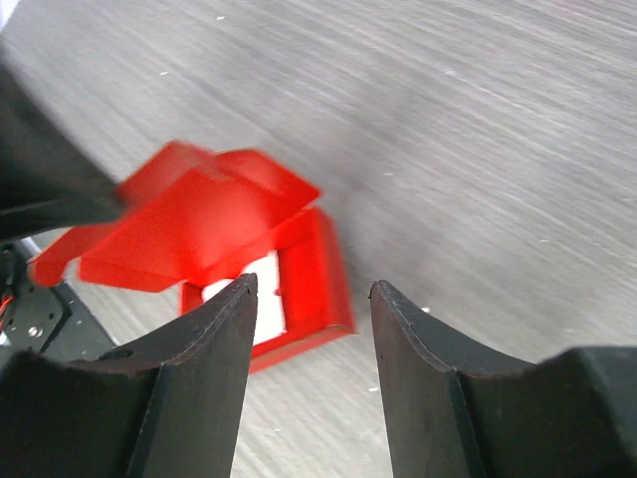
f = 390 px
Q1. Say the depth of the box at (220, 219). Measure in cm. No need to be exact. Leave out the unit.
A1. 22

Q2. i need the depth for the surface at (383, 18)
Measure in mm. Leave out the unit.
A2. 288

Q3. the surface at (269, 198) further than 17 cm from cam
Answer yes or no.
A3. yes

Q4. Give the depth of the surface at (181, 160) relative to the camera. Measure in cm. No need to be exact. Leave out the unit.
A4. 17

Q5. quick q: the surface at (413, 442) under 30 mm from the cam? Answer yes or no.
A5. no

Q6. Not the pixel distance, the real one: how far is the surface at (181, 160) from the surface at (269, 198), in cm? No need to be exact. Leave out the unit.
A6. 6

